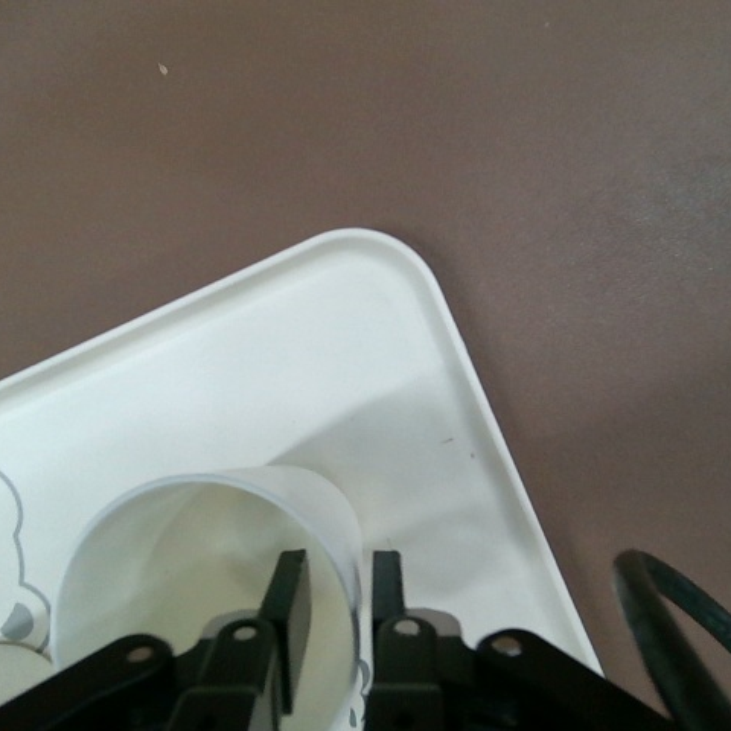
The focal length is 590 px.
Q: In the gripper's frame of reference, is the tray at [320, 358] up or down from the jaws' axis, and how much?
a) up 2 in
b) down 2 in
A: a
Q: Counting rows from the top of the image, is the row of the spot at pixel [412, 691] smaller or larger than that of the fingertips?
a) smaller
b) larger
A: b
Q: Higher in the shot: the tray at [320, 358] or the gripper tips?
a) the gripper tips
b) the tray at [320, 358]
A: b
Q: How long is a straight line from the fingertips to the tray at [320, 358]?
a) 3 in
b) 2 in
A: a
